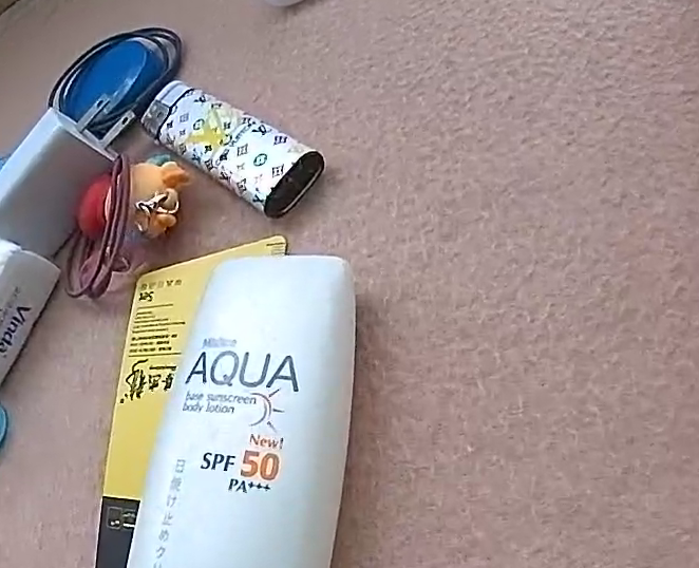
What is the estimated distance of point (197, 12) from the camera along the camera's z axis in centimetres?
25.7

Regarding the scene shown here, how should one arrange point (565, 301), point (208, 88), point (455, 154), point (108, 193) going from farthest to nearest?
point (208, 88)
point (108, 193)
point (455, 154)
point (565, 301)

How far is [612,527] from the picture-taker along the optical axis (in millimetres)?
111

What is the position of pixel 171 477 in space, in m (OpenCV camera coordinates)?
(-0.037, 0.040, 0.127)

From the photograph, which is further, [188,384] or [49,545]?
[49,545]

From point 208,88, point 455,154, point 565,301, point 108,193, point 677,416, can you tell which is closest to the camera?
point 677,416

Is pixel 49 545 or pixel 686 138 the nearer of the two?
pixel 686 138

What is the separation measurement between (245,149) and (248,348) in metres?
0.073

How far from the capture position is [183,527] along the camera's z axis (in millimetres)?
120

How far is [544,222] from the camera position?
14.6 centimetres

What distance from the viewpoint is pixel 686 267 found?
0.127 meters

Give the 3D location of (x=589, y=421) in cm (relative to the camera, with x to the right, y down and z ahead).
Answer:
(4.8, 2.5, 12.2)

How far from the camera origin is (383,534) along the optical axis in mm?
130

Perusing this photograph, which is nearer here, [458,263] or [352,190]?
[458,263]

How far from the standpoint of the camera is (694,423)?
0.113 m

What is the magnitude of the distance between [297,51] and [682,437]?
16.6 cm

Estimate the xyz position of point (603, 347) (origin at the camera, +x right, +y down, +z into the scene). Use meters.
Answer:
(0.052, 0.010, 0.128)

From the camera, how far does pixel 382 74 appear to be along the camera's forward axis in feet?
0.621

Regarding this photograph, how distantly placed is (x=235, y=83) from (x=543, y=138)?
0.112 m

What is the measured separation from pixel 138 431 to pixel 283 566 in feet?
0.237

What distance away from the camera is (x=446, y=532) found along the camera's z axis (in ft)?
0.409

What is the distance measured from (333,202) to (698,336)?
0.098 metres

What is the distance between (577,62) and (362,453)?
0.382 feet
